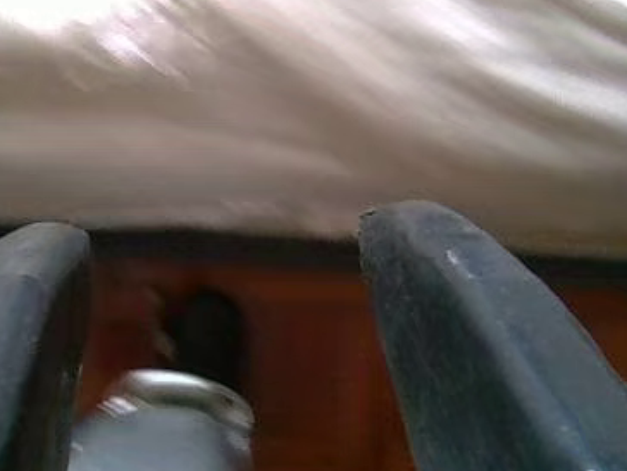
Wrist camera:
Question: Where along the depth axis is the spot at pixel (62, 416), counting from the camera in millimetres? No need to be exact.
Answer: 76 mm

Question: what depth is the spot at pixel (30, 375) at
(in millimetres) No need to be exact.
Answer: 62 mm

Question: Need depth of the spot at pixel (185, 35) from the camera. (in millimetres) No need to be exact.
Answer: 214 mm

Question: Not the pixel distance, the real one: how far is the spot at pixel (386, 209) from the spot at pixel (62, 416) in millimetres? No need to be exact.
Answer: 51 mm

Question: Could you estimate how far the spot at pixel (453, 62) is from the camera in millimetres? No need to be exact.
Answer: 228 mm

